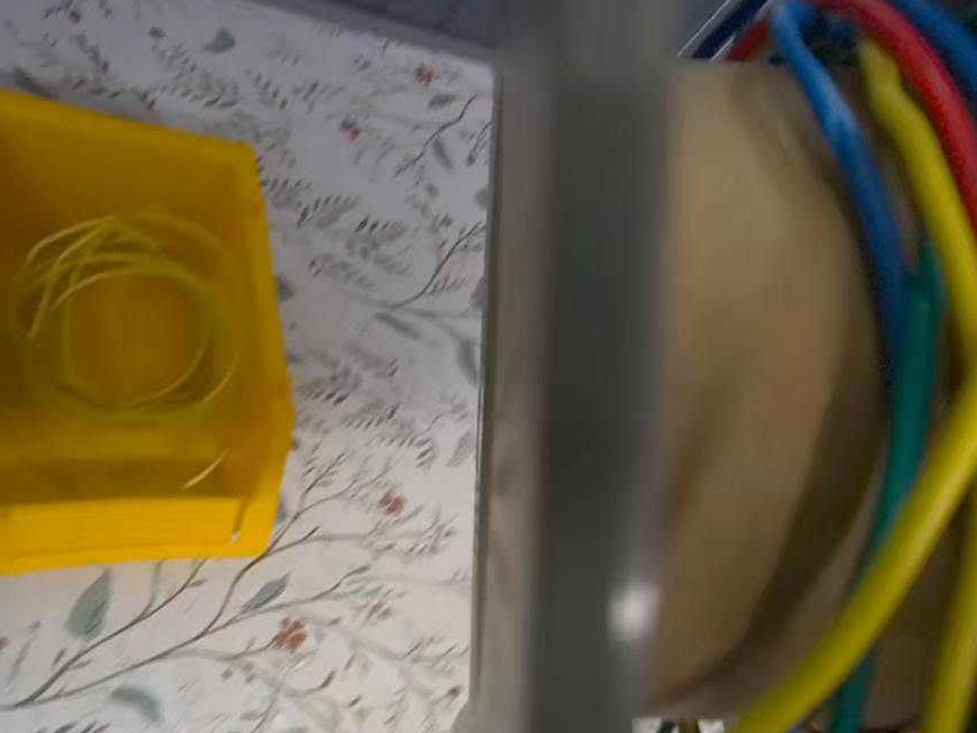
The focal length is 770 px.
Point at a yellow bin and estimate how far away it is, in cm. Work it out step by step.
Position in the image: (134, 507)
Endpoints: (124, 122), (124, 560)
Apparent size = 560 − 122 = 438 px
Real size ≈ 18.2 cm
Depth = focal length × real size ÷ apparent size = 770 × 18.2 ÷ 438 = 32.0 cm
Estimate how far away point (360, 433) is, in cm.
44.1
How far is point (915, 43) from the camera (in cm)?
7.6
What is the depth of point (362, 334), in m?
0.465
